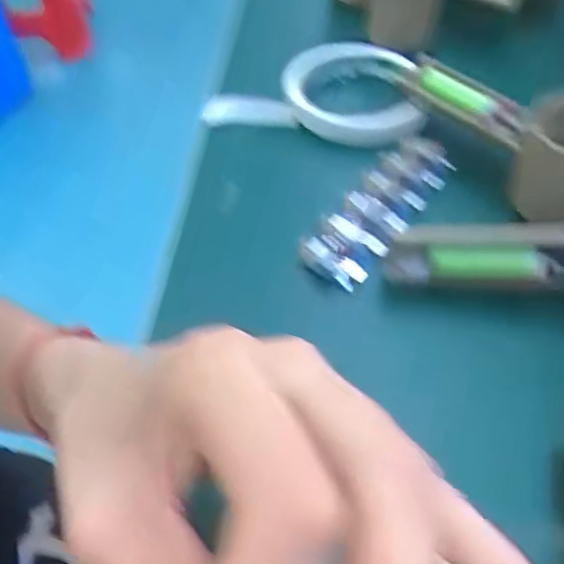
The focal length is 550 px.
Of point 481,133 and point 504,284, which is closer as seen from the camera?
point 504,284

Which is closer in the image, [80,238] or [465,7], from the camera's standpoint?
[465,7]

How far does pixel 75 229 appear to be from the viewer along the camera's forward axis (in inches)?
61.13

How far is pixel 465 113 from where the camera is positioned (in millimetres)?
328

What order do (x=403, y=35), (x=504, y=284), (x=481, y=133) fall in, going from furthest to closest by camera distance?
(x=403, y=35)
(x=481, y=133)
(x=504, y=284)

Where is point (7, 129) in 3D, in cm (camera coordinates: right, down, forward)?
(-72.3, -40.2, 145.0)

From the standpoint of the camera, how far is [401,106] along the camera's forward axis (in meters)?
0.346

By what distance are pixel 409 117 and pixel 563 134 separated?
88 mm

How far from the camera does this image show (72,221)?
1.547 m

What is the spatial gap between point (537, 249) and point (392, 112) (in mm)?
138

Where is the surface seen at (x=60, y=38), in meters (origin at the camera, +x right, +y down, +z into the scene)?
(-0.574, -0.631, 1.426)

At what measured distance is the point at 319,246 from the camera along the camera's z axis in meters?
0.291

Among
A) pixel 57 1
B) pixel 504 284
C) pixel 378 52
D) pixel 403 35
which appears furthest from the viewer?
pixel 57 1

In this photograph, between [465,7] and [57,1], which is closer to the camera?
[465,7]

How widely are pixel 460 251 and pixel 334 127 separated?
132 millimetres

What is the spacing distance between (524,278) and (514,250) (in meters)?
0.019

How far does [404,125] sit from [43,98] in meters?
1.328

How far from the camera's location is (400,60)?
0.383 meters

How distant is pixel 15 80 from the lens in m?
1.399

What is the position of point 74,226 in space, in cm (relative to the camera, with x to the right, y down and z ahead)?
(-58.6, -15.6, 155.4)

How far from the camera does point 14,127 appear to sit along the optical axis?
4.756 feet

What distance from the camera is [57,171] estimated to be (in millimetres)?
1485
